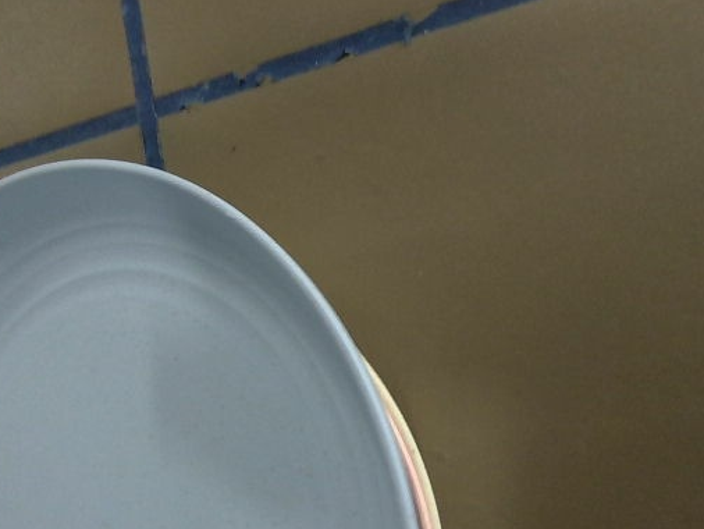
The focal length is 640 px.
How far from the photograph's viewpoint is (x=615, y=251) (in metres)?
0.228

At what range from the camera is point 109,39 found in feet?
1.005

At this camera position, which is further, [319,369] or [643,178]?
[643,178]

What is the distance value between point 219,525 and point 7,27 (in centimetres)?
28.3

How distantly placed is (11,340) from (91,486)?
0.054 metres

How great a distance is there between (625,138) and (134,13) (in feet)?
0.743

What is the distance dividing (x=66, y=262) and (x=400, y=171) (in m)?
0.126

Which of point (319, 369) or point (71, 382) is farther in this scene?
point (71, 382)

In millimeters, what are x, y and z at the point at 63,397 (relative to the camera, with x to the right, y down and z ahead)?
(-90, 42, 204)

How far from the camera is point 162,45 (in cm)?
29.5

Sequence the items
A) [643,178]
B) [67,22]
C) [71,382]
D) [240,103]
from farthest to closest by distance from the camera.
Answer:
[67,22] → [240,103] → [643,178] → [71,382]

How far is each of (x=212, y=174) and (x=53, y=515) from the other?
0.147 metres

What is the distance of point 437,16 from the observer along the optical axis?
24.9 cm

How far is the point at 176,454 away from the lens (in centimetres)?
19.1

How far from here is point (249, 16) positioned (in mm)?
279

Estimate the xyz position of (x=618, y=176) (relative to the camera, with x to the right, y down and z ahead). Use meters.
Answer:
(0.095, -0.032, 0.227)

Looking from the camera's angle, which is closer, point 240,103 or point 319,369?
point 319,369

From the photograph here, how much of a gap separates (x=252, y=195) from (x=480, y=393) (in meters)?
0.125

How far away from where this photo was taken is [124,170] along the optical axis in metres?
0.186

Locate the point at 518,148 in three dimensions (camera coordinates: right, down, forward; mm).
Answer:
(62, -44, 239)

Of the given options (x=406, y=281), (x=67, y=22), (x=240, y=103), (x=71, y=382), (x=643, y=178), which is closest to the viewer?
(x=71, y=382)

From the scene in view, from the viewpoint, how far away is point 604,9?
0.228 meters

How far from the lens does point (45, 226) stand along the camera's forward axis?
0.198 meters
